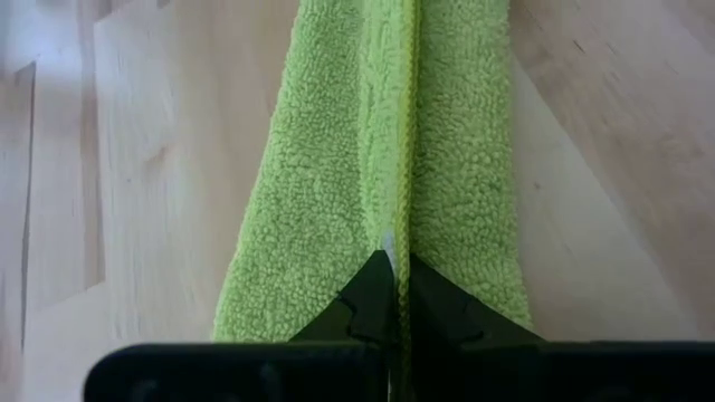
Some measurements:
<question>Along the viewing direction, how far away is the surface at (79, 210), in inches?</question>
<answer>Depth: 5.5 in.</answer>
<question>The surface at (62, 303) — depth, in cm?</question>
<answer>13.1 cm or so.</answer>
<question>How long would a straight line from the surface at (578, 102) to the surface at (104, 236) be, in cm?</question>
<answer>Around 16.3 cm.</answer>
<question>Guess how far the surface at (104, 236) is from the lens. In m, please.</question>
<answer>I'd say 0.133 m.</answer>
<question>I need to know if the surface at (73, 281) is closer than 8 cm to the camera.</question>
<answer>nope</answer>
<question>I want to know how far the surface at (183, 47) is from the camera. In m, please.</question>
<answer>It's 0.146 m away.</answer>
